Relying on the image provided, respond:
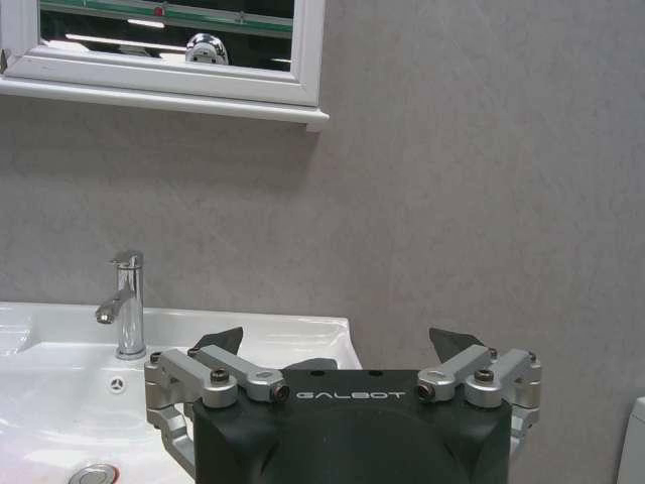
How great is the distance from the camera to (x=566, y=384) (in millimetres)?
888

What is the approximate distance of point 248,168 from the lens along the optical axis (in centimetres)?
75.5

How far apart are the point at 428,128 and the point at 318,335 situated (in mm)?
463

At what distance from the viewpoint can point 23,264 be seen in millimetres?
737

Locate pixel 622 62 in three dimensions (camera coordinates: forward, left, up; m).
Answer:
(0.801, -0.625, 0.376)

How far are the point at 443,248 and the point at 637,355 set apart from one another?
53.5 cm

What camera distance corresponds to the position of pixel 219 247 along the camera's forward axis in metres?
0.770

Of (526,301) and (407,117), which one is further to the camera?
(526,301)

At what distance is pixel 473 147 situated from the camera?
2.606 feet

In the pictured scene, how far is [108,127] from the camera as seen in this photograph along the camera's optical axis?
2.358ft

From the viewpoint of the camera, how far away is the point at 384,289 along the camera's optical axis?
32.16 inches

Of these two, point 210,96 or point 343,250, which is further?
point 343,250

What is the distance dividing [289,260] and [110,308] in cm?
32.9

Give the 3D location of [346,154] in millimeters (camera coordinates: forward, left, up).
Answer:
(771, -56, 177)

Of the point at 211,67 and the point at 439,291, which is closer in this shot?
the point at 211,67

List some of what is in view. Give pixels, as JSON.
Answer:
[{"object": "towel", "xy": [312, 365]}]

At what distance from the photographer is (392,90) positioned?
0.763 metres

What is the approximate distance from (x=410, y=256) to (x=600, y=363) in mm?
519
